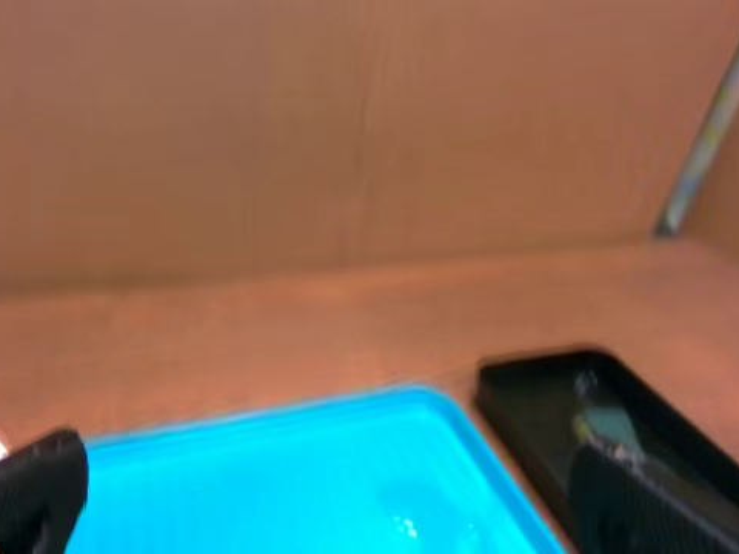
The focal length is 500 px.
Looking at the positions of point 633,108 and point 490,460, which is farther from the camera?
point 633,108

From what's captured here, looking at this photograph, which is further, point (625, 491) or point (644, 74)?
point (644, 74)

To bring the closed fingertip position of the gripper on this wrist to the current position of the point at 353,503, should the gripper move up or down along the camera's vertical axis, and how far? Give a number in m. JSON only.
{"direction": "down", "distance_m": 0.168}

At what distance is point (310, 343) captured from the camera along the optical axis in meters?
0.630

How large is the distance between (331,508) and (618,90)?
75.4cm

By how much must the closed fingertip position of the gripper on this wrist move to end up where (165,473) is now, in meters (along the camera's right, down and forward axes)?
(-0.177, 0.145, 0.345)

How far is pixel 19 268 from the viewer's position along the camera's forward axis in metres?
0.618

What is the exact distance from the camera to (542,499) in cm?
47.0

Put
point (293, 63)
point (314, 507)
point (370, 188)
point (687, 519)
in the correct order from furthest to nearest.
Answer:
point (370, 188) > point (293, 63) > point (314, 507) > point (687, 519)

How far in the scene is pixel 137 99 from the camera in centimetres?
55.9

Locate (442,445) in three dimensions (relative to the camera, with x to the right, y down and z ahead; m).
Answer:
(0.073, 0.172, 0.517)

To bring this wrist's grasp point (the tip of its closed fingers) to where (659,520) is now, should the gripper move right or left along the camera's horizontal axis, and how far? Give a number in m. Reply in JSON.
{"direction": "right", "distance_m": 0.050}

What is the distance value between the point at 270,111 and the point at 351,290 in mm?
280

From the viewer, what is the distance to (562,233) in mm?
948

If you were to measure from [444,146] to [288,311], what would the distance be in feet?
1.091

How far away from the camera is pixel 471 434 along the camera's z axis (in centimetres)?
51.7

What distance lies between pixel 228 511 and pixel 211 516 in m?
0.014

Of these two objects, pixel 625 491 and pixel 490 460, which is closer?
pixel 625 491

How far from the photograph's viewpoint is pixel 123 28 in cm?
51.6

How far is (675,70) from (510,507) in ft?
2.452

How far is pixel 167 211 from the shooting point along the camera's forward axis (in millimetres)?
645

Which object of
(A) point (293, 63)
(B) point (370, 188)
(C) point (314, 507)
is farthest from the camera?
(B) point (370, 188)

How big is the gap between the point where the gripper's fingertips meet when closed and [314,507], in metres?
0.381

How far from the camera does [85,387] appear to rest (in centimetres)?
51.3

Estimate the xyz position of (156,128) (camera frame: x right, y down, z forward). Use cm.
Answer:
(-25.8, -17.9, 58.3)

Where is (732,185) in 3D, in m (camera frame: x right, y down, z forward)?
(0.686, -0.174, 1.001)

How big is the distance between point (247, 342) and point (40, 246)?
299mm
